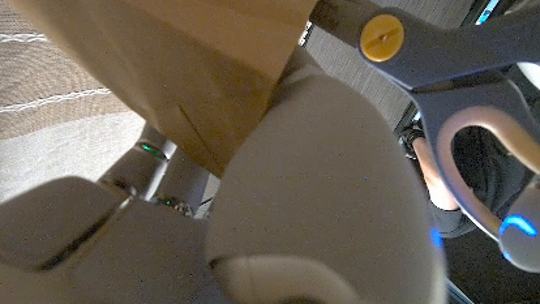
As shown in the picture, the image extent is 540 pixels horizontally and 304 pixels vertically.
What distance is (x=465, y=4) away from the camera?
5.185 ft

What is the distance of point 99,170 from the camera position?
26.81 inches

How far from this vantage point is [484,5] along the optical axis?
152.7 centimetres

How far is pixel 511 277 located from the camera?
173.6 centimetres

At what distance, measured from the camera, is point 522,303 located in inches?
66.98

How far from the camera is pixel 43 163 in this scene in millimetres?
565

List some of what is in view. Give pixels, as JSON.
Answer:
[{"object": "scissors", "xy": [492, 101]}]
